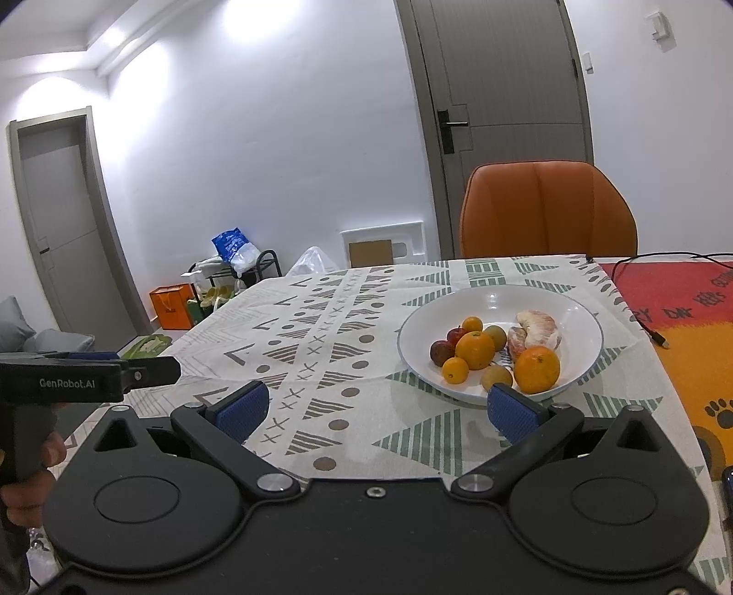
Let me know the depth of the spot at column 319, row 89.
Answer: Roughly 1.570 meters from the viewpoint.
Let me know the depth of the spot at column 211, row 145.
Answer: Roughly 1.833 meters from the viewpoint.
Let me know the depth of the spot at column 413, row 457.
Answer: Roughly 0.245 meters from the viewpoint.
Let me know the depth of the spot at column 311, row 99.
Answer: Roughly 1.605 meters from the viewpoint.
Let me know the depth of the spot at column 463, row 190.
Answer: Roughly 1.652 meters from the viewpoint.
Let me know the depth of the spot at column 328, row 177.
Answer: Roughly 1.788 meters from the viewpoint.
